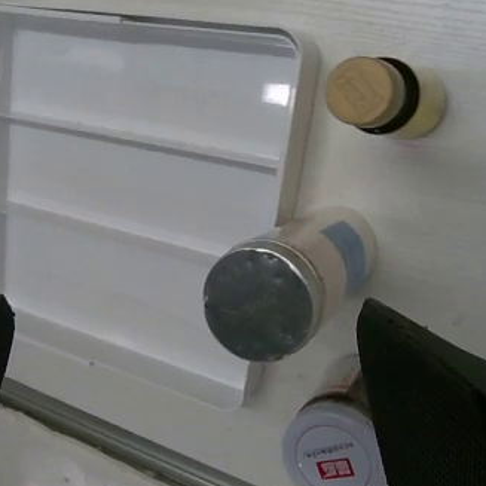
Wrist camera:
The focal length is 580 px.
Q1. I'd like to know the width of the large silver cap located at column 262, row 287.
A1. 5.7 cm

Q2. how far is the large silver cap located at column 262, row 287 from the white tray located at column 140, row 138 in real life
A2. 21.8 cm

